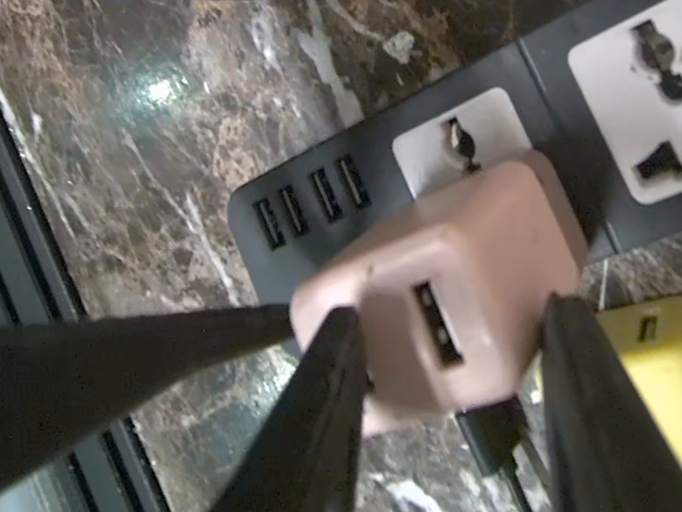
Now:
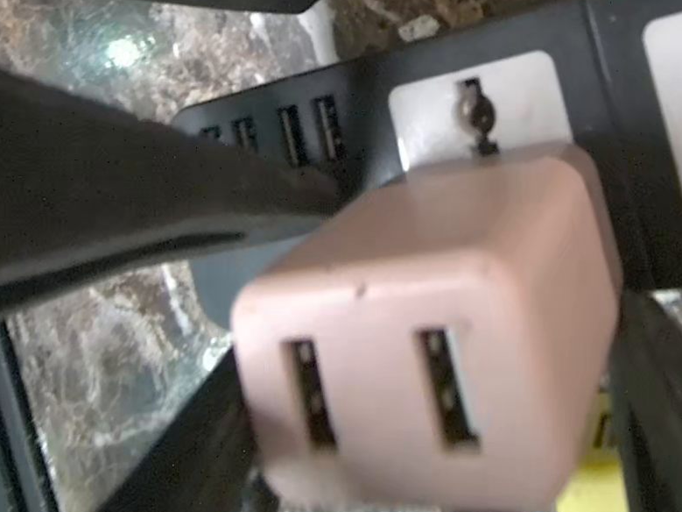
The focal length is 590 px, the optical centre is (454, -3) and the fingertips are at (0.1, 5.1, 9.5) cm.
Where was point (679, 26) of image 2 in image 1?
[592, 48]
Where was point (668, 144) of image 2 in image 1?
[602, 138]
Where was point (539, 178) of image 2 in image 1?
[501, 176]
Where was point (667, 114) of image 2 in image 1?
[597, 115]
